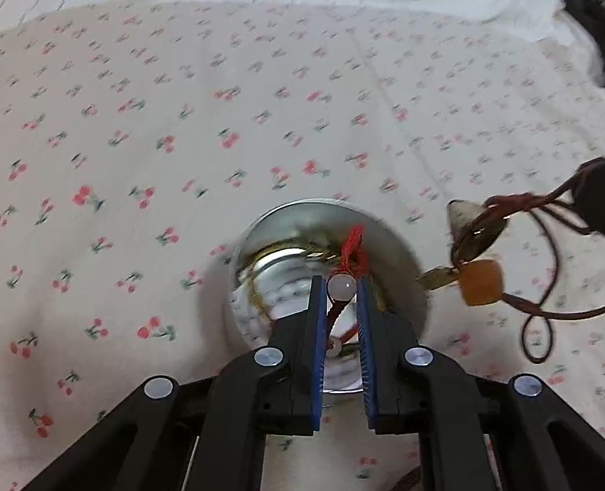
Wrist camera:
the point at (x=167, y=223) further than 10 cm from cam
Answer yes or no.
Yes.
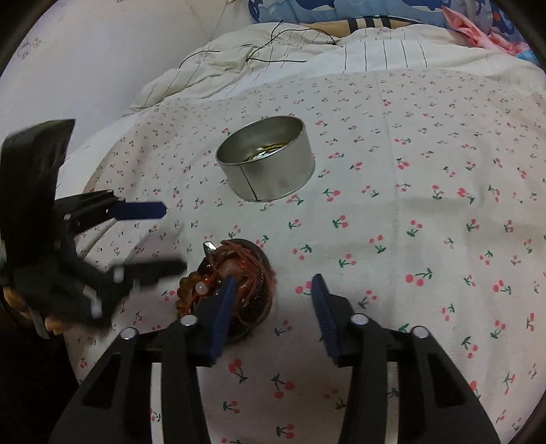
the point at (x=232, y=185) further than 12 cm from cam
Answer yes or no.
Yes.
